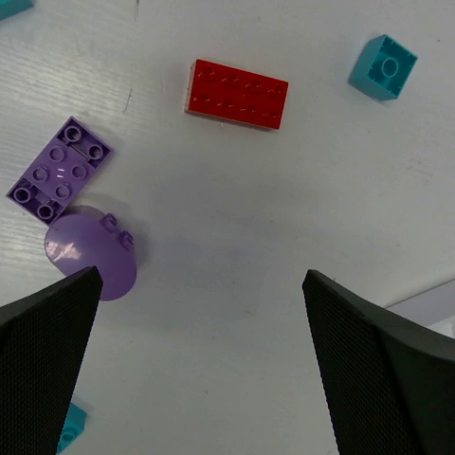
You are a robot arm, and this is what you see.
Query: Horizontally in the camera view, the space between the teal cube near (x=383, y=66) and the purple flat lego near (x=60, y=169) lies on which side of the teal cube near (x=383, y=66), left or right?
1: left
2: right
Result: 1
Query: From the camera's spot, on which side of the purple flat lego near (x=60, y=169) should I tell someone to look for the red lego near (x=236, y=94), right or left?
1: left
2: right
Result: 2
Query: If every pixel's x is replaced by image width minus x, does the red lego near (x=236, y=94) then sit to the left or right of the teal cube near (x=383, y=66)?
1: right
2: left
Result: 1
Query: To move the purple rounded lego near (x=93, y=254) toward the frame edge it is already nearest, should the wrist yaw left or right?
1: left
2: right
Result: 2
